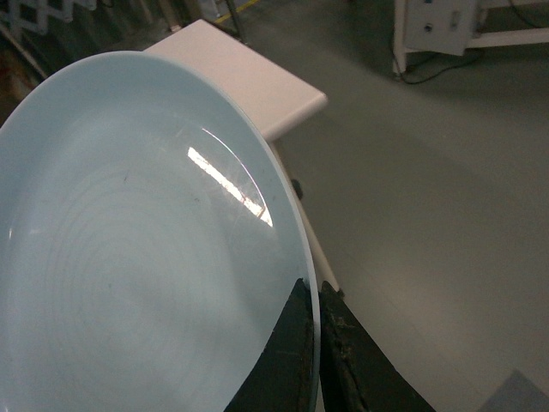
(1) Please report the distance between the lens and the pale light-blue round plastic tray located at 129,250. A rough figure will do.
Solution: Somewhere near 14cm.
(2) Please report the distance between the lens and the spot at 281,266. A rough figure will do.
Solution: Somewhere near 10cm.
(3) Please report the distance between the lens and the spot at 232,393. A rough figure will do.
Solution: Somewhere near 11cm.
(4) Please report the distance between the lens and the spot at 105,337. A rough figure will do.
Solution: Somewhere near 14cm.
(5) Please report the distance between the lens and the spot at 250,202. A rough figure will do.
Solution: Somewhere near 11cm.
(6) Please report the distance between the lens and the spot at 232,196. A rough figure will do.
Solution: Somewhere near 12cm.
